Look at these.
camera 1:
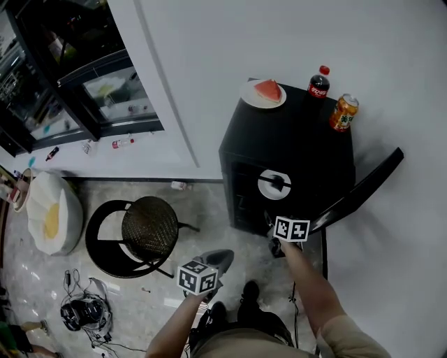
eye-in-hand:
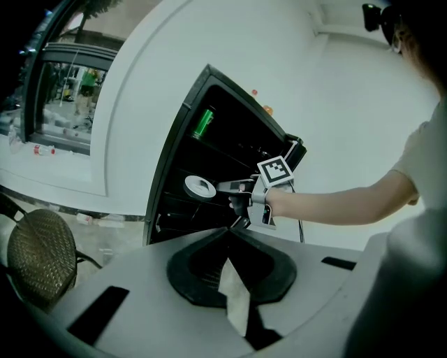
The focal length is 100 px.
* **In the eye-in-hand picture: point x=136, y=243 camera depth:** 545 mm
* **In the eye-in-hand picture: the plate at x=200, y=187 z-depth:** 427 mm
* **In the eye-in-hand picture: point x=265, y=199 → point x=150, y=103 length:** 562 mm
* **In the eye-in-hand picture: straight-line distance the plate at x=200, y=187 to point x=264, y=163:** 286 mm
